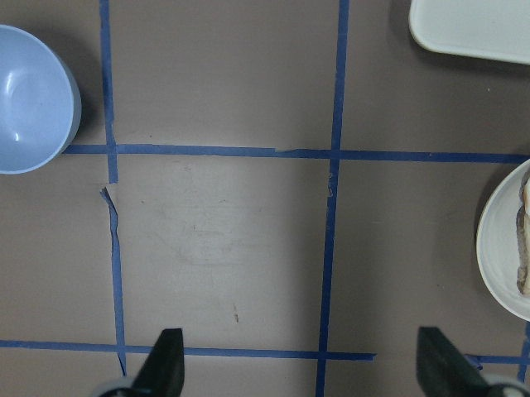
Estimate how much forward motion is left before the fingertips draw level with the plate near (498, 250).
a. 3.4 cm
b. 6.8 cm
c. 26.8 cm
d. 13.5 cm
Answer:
c
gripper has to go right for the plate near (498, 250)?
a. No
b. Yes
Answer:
b
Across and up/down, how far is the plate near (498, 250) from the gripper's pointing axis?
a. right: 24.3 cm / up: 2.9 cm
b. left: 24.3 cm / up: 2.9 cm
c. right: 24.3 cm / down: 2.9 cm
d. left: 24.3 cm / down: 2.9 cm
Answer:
c
